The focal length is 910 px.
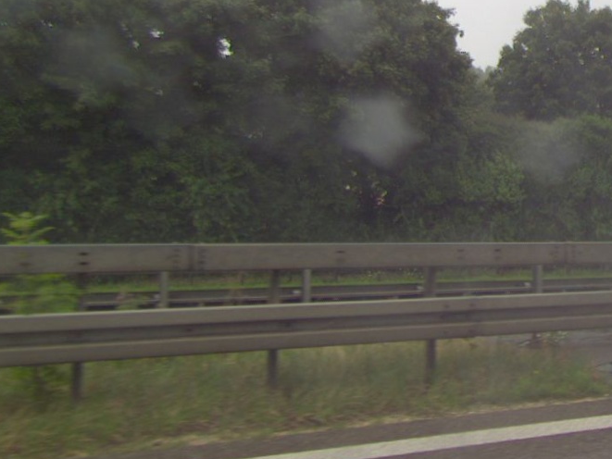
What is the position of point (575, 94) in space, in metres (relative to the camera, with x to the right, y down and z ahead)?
(14.09, -6.91, 46.73)

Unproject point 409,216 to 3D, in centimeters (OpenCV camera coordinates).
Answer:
(357, -44, 3184)

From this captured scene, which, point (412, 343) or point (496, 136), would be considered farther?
point (496, 136)

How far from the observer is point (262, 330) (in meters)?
6.74

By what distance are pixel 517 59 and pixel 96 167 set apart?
2133 centimetres

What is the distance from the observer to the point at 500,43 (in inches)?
1732

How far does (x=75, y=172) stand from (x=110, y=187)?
3.43 ft

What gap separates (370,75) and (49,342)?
2423 cm

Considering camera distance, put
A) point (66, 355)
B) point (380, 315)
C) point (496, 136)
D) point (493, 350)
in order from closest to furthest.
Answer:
point (66, 355) → point (380, 315) → point (493, 350) → point (496, 136)

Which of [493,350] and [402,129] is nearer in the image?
[493,350]

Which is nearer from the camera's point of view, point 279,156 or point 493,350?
point 493,350

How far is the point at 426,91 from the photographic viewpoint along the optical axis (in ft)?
105

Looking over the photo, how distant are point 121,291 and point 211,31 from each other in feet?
78.1

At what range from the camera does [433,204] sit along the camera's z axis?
32.5 metres

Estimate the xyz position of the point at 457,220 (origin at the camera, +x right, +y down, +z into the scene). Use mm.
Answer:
(5351, -283, 32378)

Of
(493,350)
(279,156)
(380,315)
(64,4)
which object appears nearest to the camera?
(380,315)

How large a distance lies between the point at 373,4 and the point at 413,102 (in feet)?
11.2

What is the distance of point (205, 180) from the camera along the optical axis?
97.0ft

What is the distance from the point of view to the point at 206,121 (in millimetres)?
30469

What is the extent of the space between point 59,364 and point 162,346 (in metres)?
0.65

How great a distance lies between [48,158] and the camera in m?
30.4

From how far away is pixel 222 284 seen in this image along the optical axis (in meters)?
9.55

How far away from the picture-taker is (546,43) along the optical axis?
41278mm
